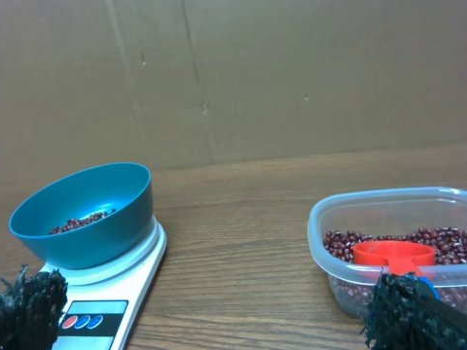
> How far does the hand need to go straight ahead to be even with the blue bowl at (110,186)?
Approximately 341 millimeters
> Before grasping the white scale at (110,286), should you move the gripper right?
No
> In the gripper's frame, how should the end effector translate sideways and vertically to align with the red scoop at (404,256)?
145 millimeters to the right; 93 millimeters down
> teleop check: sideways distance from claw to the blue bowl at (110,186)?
165 millimeters to the left
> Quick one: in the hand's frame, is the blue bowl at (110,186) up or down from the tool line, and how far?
138 millimeters down
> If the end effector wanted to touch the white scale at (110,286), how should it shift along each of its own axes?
123 millimeters to the left; 185 millimeters down; 190 millimeters forward
